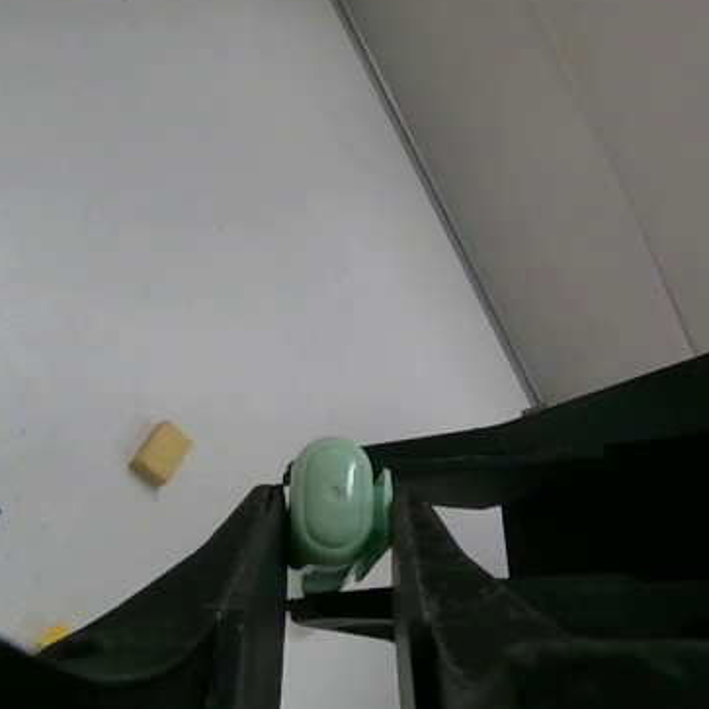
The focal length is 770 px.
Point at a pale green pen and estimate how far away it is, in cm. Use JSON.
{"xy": [340, 510], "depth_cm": 14.5}
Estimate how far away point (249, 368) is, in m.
0.524
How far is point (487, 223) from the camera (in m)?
0.827
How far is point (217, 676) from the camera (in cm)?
8.0
